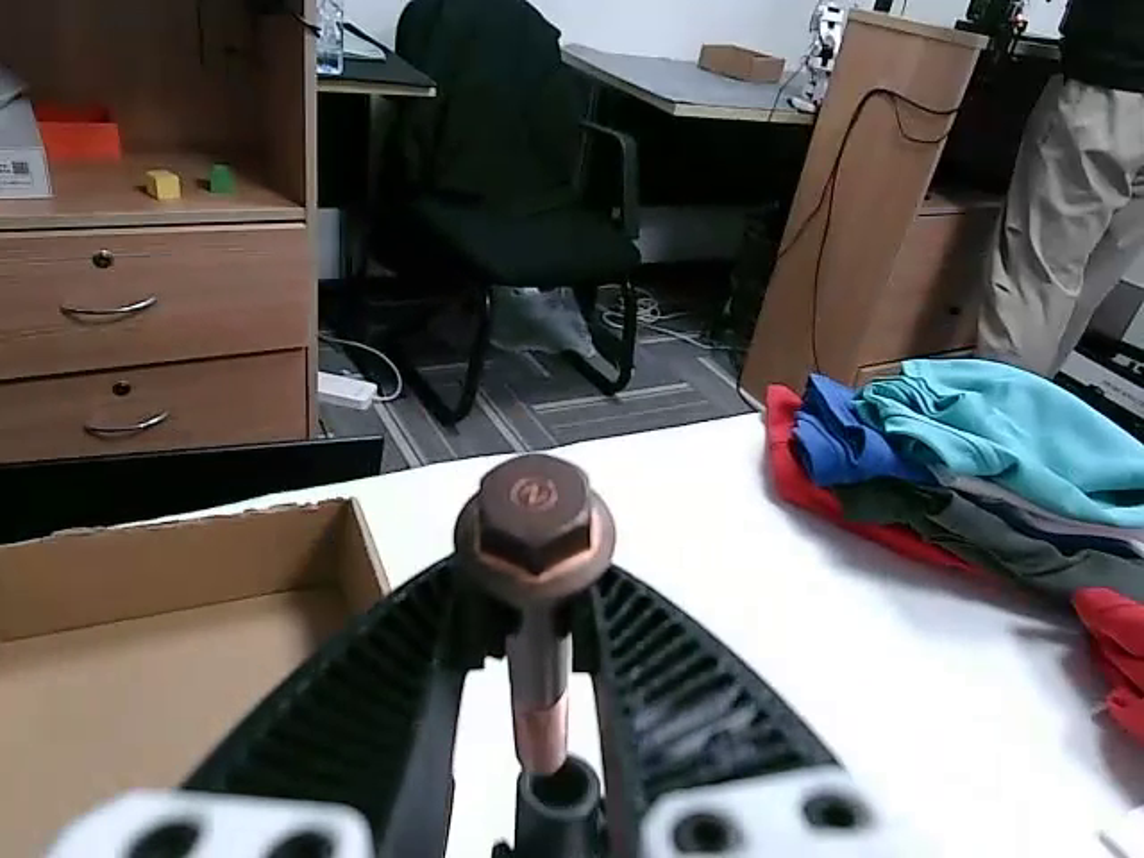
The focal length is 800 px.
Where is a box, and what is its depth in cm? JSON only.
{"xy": [733, 61], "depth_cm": 244.3}
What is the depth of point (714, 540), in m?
0.488
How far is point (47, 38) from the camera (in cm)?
122.1
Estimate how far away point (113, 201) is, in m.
1.103
